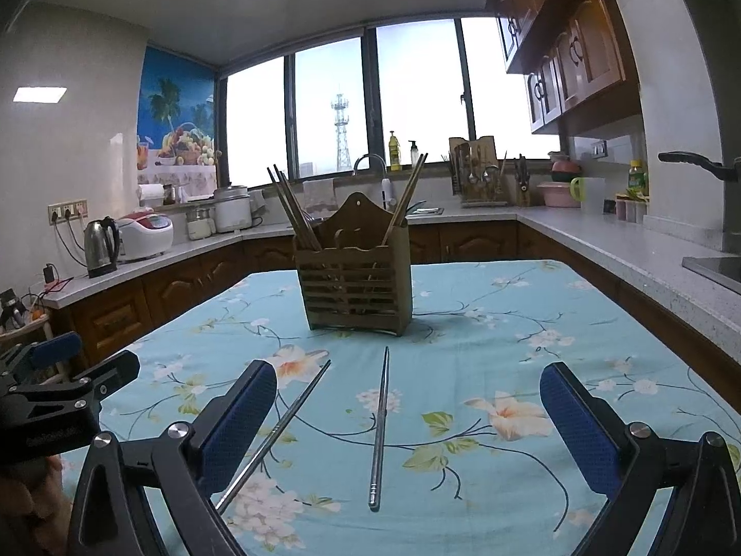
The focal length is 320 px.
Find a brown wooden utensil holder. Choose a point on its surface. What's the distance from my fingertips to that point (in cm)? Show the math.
Where the fingertips would meet: at (409, 358), depth ≈ 12.9 cm
Brown wooden utensil holder: at (355, 283), depth ≈ 40.4 cm
Ahead = object depth - fingertip depth = 40.4 - 12.9 = 27.5 cm
Right of the fingertips ≈ -6.7 cm
Down from the fingertips ≈ -2.1 cm
Straight-line distance = sqrt(ahead^2 + right^2 + down^2) = sqrt(27.5^2 + (-6.7)^2 + (-2.1)^2) = 28.4 cm
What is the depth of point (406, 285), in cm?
42.3
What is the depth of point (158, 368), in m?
0.313
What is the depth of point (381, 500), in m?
0.162
